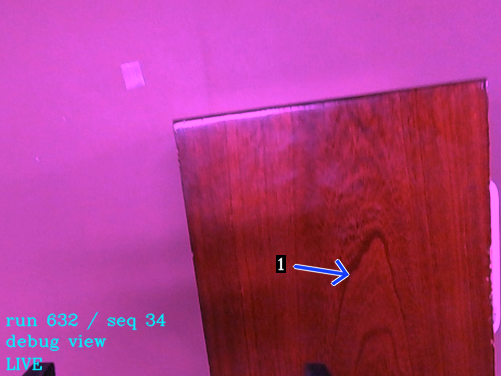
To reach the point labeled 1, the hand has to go right.
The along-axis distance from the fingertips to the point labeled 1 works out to 196mm.
